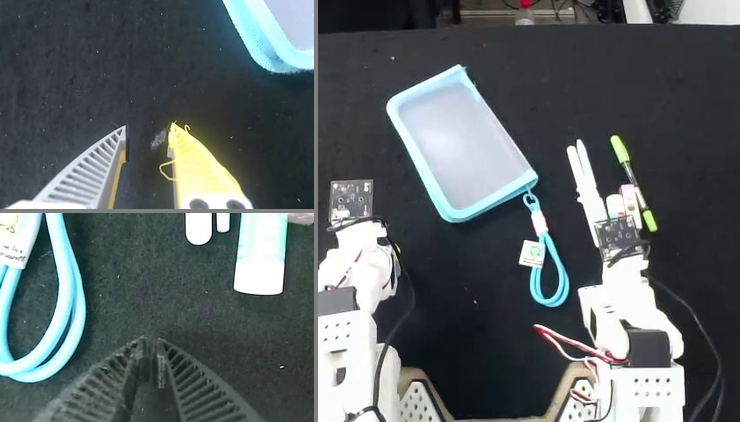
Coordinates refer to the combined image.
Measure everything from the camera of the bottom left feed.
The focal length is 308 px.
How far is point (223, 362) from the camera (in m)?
0.150
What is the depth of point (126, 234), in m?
0.149
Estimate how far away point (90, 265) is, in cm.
14.8
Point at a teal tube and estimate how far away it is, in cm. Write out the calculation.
Pixel: (265, 225)
Edge pixels: (241, 216), (287, 220)
Span in pixels = sqrt((287 - 241)**2 + (220 - 216)**2) = 46 px
Actual span ~ 2.0 cm
Distance from the camera = focal length * actual span / span in pixels = 308 * 2.0 / 46 = 13.4 cm
